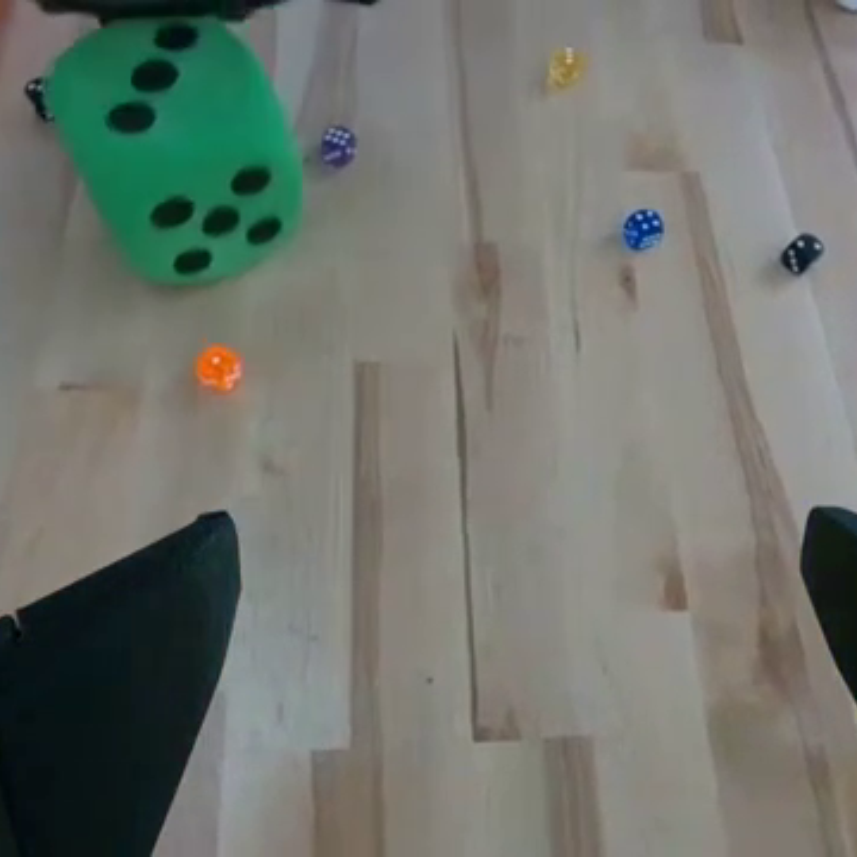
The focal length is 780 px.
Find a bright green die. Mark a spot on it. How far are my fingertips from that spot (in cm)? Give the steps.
Where the fingertips would meet: at (546, 559), depth ≈ 10.9 cm
Bright green die: at (165, 105), depth ≈ 27.7 cm
Ahead = object depth − fingertip depth = 27.7 − 10.9 = 16.8 cm
Right of the fingertips ≈ -12.0 cm
Down from the fingertips ≈ -13.4 cm
Distance = √(ahead² + right² + down²) = √(16.8² + (-12.0)² + (-13.4)²) = 24.6 cm
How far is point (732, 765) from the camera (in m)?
0.281
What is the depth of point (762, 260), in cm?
37.9
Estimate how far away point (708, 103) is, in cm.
42.0
